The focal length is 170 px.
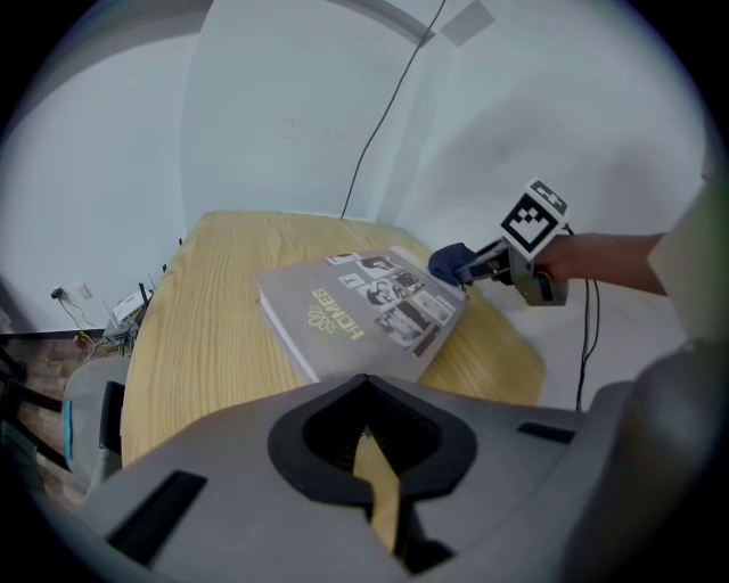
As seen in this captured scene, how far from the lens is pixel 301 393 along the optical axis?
0.260ft

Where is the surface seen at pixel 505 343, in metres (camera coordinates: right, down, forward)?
(0.280, 0.105, 0.274)

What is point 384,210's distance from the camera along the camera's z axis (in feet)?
2.079

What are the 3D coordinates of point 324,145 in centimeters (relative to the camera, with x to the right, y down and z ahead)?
(-12.5, -46.7, 44.9)

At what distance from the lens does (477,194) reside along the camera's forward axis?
1.254ft

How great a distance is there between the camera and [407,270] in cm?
27.0

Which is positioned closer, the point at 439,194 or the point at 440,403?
the point at 440,403

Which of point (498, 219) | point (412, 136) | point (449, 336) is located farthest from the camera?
point (412, 136)

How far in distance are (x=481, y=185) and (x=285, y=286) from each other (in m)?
0.527

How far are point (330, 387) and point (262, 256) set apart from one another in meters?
0.244

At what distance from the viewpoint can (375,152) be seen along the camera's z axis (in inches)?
20.59

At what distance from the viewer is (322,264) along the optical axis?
20.6 centimetres

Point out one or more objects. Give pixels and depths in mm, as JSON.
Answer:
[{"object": "book", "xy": [366, 306], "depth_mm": 175}]

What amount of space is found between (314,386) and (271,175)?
1.990 feet

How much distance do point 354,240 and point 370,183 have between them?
1.189 ft

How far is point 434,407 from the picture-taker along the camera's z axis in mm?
64

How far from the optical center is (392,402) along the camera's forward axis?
2.98 inches
